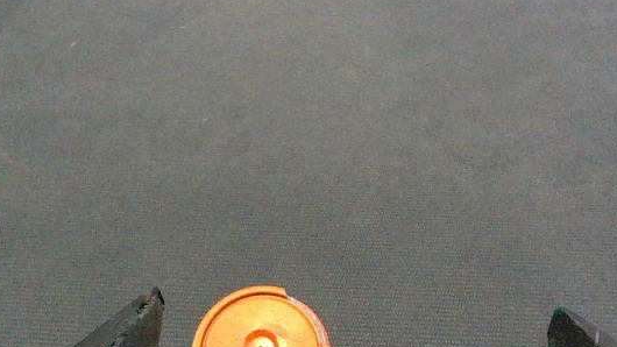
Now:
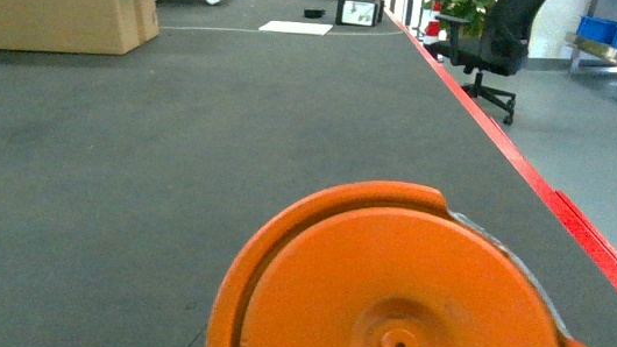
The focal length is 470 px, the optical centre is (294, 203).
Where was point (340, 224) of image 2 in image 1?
moved
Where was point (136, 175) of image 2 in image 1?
[146, 97]
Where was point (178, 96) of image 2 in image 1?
out of view
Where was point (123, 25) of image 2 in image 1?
out of view
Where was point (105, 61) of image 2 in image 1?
out of view
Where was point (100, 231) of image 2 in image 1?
[94, 222]
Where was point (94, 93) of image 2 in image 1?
out of view
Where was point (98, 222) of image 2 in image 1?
[90, 203]
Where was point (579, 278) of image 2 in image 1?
out of view
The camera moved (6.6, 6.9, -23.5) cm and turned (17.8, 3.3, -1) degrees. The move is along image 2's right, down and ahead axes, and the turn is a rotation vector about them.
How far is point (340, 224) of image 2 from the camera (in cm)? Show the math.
In image 1: it moved, so can't triangulate
Depth by eye ≈ 6.6 cm
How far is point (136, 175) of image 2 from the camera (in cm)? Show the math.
In image 1: (146, 97)
Lens distortion: small
Without the rotation = (146, 97) rotated by (-17.8, -3.3, 1) degrees = (120, 241)
Shift in y = 241 - 175 = 66 px
Pixels from centre = 241 - 203 = 38 px
Depth = (focal length × move down - pixels from centre × move ahead) / shift = (470 × 6.9 - 38 × (-23.5)) / 66 = (3243 - (-893)) / 66 = 4136 / 66 = 62.7 cm
